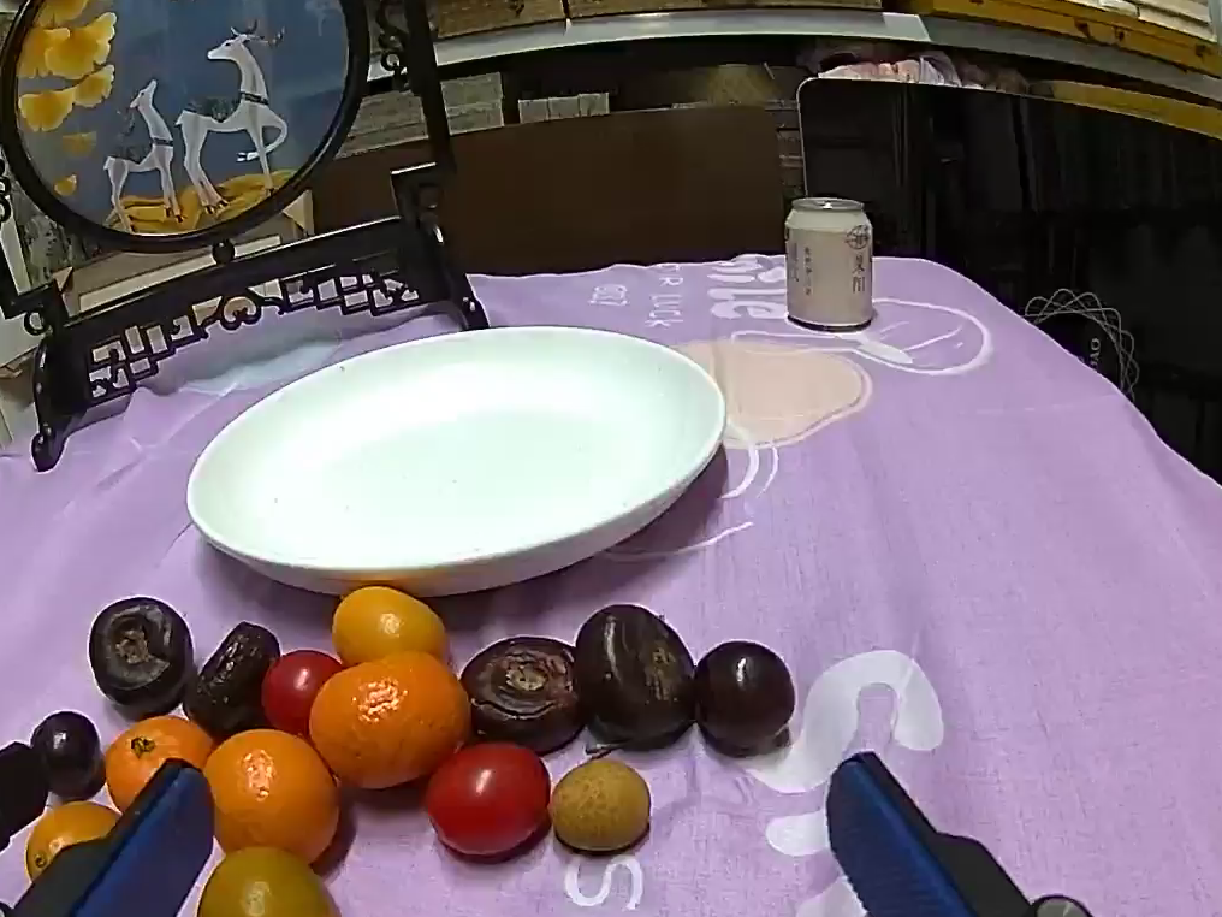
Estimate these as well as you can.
### If the robot picked up the pale drink can at <831, 236>, would it need to carry it left or right to reach the small tan fruit at <597, 806>?
left

### which way does the white oval plate at <463, 459> need to move to get to the pale drink can at <831, 236>? left or right?
right

### Relative to the small tan fruit at <597, 806>, is the pale drink can at <831, 236> closer to or farther from the camera?
farther

### depth check: moving the small tan fruit at <597, 806> to the white oval plate at <463, 459>, does it go closer to the camera or farther from it?
farther

### Answer down or up: on screen, which way is the white oval plate at <463, 459> from the pale drink can at <831, 236>?
down

